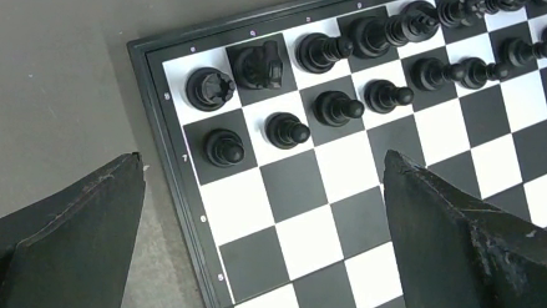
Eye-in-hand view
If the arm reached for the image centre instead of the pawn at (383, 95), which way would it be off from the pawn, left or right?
left
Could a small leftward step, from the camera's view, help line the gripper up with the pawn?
no
